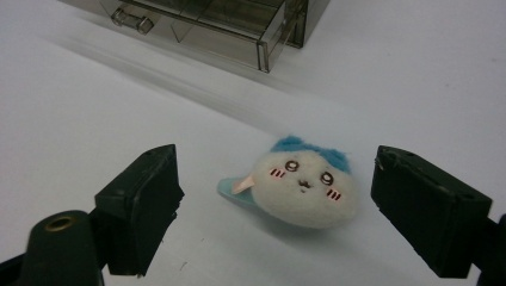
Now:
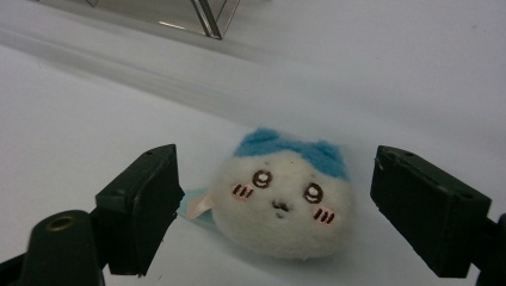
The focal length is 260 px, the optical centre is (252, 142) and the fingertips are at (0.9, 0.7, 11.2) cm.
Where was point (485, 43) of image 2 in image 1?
[455, 97]
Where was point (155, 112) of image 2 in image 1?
[207, 120]
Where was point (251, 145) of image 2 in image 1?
[284, 145]
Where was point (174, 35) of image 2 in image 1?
[228, 67]
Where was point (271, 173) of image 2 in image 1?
[298, 162]
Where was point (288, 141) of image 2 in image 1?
[310, 145]
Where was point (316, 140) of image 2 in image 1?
[330, 148]
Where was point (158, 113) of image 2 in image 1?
[209, 121]
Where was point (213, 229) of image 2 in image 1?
[246, 206]
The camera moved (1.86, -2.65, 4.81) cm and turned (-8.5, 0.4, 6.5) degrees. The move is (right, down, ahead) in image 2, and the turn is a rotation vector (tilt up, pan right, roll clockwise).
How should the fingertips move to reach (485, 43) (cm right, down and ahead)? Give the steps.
In image 1: (455, 97)
Lens distortion: small
Corrected for the turn = (455, 97) rotated by (8.5, -0.4, -6.5) degrees = (452, 32)
Shift in x = 452 − 485 = -33 px
Pixels from centre = 452 − 252 = 200 px
Depth = (focal length × move right − pixels from centre × move ahead) / shift = (260 × 1.86 − 200 × 4.81) / (-33) = (483.6 − 962) / (-33) = -478.4 / (-33) = 14.5 cm
Right of the camera = (x − centre x) × depth / focal length = (485 − 252) × 14.5 / 260 = 13.0 cm
Down from the camera = (y − centre y) × depth / focal length = (43 − 142) × 14.5 / 260 = -5.5 cm
Offset = (right, down, depth) − fingertips = (13.0, -5.5, 14.5) − (0.9, 0.7, 11.2) = (12.1, -6.2, 3.3) cm
Would the fingertips close on that exact spot? no
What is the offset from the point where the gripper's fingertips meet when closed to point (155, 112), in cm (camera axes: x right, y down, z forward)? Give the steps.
In image 1: (207, 120)
Lens distortion: small
Corrected for the turn = (207, 120) rotated by (8.5, -0.4, -6.5) degrees = (200, 86)
Shift in x = 200 − 155 = 45 px
Pixels from centre = 200 − 252 = -52 px
Depth = (focal length × move right − pixels from centre × move ahead) / shift = (260 × 1.86 − (-52) × 4.81) / 45 = (483.6 − (-250.12)) / 45 = 733.72 / 45 = 16.3 cm
Right of the camera = (x − centre x) × depth / focal length = (155 − 252) × 16.3 / 260 = -6.1 cm
Down from the camera = (y − centre y) × depth / focal length = (112 − 142) × 16.3 / 260 = -1.9 cm
Offset = (right, down, depth) − fingertips = (-6.1, -1.9, 16.3) − (0.9, 0.7, 11.2) = (-7.0, -2.6, 5.1) cm
Would the fingertips close on that exact spot? no
